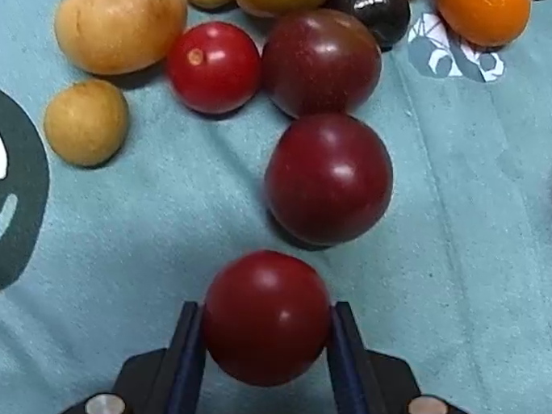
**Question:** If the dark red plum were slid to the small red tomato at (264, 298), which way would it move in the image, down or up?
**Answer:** down

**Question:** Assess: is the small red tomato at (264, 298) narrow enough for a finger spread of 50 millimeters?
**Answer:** yes

